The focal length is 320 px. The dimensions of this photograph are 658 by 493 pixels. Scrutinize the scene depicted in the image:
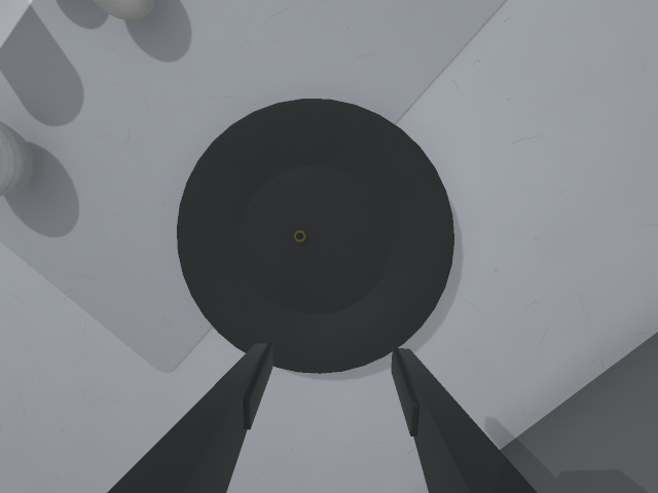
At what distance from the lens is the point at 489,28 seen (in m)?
0.26

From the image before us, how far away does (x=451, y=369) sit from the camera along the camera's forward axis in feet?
1.01

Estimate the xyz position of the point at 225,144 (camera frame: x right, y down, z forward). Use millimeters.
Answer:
(-84, -83, 262)

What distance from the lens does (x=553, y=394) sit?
1.003 ft

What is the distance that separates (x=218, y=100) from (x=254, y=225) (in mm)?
110

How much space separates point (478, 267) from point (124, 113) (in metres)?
0.34

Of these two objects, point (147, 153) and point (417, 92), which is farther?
point (147, 153)

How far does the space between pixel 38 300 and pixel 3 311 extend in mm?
41

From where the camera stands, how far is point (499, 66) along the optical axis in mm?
259

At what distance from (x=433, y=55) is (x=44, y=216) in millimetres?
374

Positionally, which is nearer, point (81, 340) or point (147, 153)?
point (147, 153)

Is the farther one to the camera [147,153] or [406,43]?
[147,153]

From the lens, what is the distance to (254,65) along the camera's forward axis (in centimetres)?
26.8

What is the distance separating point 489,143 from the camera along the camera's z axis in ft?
0.89

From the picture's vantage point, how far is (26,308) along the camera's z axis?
1.051ft

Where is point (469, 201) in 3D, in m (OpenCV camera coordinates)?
(0.122, -0.039, 0.279)

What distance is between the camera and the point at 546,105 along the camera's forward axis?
0.26m

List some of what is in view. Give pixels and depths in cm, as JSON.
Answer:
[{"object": "nut", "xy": [297, 238], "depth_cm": 28.4}, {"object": "plate", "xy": [346, 221], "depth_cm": 28.2}]
